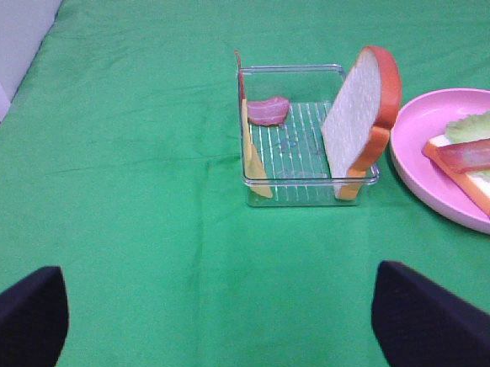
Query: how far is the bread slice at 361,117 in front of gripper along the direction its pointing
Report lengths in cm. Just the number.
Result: 29.0
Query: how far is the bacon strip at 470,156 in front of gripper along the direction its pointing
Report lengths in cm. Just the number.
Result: 31.5
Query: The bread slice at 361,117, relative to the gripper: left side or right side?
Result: right
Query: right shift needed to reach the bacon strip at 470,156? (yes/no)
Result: yes
